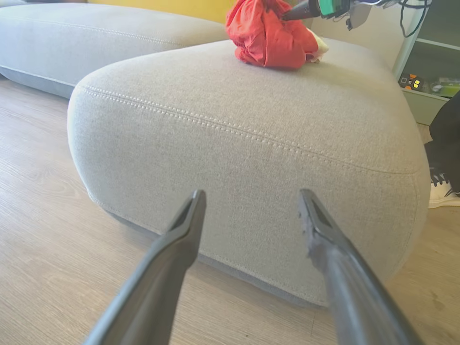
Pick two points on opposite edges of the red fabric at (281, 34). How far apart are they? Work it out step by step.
Physical span ≈ 14.0 cm
Endpoints: (228, 34), (311, 34)
Apparent span = 311 - 228 = 83 px
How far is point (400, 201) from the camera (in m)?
0.257
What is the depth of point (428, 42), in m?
1.315
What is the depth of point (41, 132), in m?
0.808
